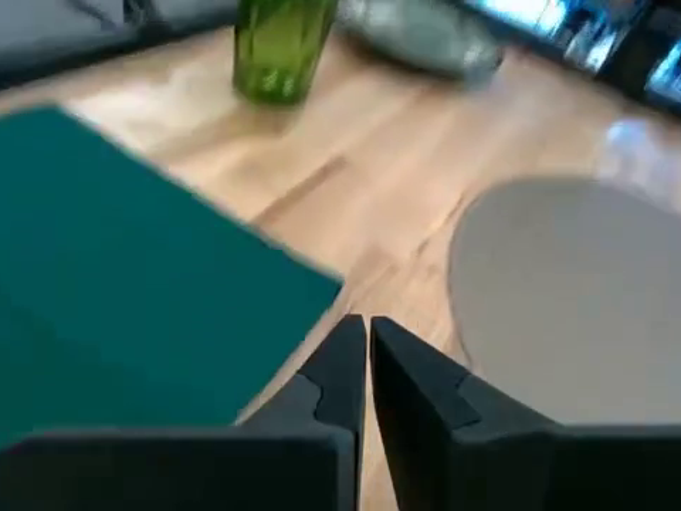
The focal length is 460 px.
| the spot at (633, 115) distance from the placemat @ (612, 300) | 0.384 m |
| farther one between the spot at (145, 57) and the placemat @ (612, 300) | the spot at (145, 57) |
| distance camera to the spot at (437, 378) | 0.073 m |
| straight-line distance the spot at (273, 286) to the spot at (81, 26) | 0.273 m |
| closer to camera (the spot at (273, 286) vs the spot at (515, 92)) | the spot at (273, 286) |
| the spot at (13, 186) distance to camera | 0.239 m |
